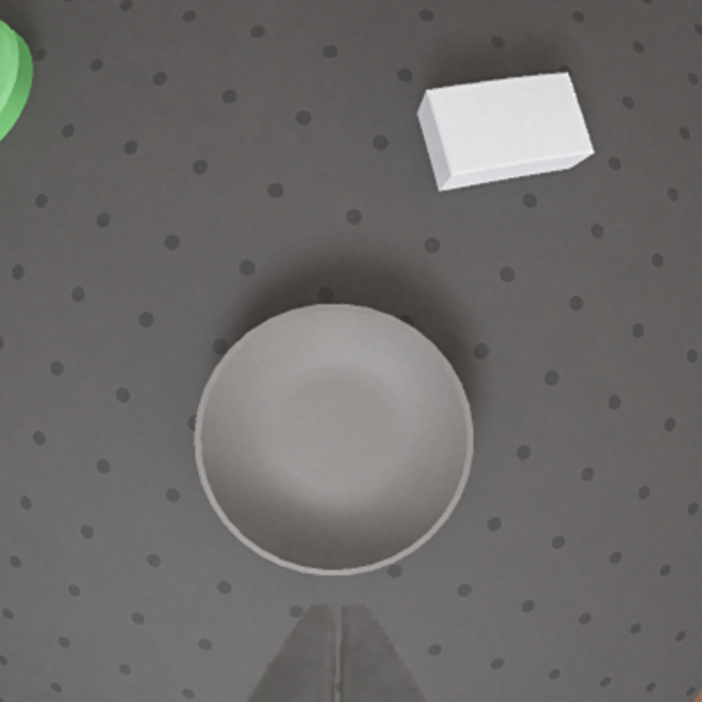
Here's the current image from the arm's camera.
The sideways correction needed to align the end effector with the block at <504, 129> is 7.5 centimeters to the right.
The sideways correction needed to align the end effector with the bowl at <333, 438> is 0.3 centimeters to the left.
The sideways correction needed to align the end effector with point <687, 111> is 20.6 centimeters to the right.
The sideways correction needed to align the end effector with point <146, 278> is 9.7 centimeters to the left.
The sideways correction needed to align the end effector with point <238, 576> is 5.3 centimeters to the left.
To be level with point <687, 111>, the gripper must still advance 18.7 centimeters.
